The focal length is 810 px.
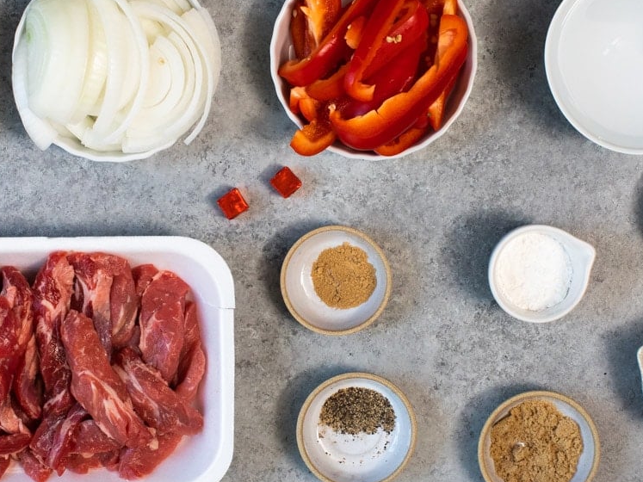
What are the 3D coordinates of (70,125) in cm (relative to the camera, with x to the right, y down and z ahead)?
(-71, -33, 225)

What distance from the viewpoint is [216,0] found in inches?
98.7

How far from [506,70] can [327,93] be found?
64 centimetres

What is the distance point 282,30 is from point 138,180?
0.65 meters

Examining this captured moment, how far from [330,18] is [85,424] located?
1.37 m

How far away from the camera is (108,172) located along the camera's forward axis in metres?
2.52

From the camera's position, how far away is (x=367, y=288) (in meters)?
2.52

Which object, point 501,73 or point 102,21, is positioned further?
point 501,73

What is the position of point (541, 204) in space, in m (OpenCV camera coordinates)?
(0.69, -0.12, 2.60)

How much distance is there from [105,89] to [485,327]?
138 cm

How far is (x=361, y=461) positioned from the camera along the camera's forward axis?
2.57 metres

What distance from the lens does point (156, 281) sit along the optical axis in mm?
2393

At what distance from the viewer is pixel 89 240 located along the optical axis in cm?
234

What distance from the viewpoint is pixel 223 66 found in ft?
8.24

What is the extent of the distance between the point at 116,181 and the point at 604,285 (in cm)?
158

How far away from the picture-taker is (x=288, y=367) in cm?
259

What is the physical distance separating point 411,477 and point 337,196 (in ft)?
3.04

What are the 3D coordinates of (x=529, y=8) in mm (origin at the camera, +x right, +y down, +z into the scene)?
(652, -731, 2563)

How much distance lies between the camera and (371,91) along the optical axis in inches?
86.5
